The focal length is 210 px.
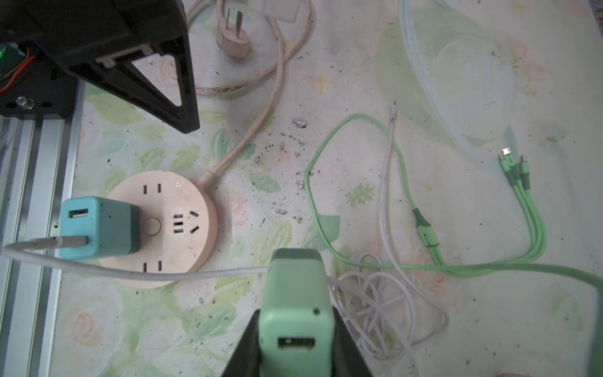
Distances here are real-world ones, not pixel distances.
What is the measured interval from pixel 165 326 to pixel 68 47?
21.2 cm

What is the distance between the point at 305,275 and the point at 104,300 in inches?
9.14

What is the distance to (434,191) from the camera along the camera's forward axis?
24.8 cm

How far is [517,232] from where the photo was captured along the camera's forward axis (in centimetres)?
24.7

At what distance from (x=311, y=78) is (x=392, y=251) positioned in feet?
0.707

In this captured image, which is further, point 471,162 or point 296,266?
point 471,162

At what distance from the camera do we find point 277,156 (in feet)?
0.794

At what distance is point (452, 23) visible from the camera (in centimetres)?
29.4

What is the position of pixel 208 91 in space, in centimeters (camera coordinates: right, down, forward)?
(-10.1, -11.7, 24.5)

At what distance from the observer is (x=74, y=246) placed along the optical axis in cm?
13.7

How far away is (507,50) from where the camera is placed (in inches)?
11.52

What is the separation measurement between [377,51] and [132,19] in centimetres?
28.3

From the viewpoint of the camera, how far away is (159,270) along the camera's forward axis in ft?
0.611

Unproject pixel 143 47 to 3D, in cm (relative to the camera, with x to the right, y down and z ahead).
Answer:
(-6.9, -6.5, 9.6)

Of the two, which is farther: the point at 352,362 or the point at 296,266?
the point at 296,266

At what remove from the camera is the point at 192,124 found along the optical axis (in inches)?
6.74

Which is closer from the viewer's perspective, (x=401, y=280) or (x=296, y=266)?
(x=296, y=266)

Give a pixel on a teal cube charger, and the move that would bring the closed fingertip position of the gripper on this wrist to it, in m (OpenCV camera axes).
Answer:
[97, 228], offset (-0.137, -0.032, 0.053)
